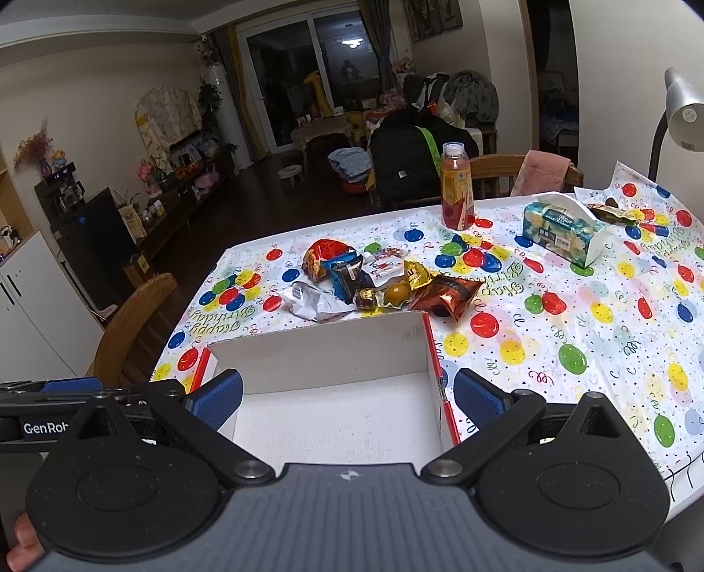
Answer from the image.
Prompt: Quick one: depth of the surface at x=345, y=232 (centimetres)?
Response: Measured from the camera, the surface at x=345, y=232 is 76.6 cm away.

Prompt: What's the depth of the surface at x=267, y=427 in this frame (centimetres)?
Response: The range from the camera to the surface at x=267, y=427 is 40.2 cm.

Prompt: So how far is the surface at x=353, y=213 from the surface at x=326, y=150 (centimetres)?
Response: The distance of the surface at x=353, y=213 from the surface at x=326, y=150 is about 151.0 cm.

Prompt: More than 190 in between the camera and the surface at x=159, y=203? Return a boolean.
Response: false

